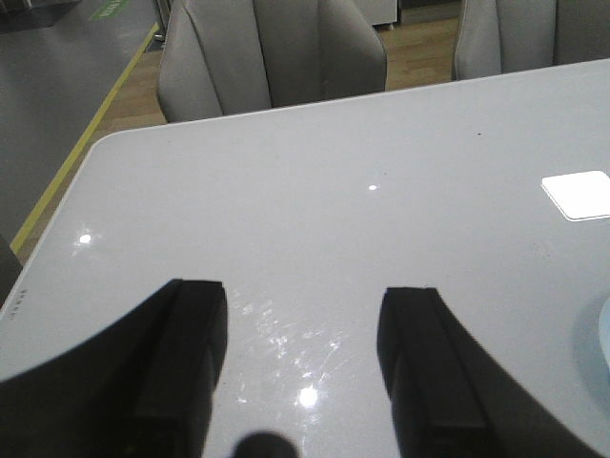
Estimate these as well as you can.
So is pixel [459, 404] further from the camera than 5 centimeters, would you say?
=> Yes.
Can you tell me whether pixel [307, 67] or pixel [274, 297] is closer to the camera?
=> Pixel [274, 297].
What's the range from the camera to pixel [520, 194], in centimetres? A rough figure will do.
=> 57 centimeters.
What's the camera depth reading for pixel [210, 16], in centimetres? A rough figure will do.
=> 101 centimeters.
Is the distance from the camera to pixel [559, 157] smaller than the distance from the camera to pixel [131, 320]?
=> No.
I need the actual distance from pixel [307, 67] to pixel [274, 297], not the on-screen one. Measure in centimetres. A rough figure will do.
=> 70 centimeters.
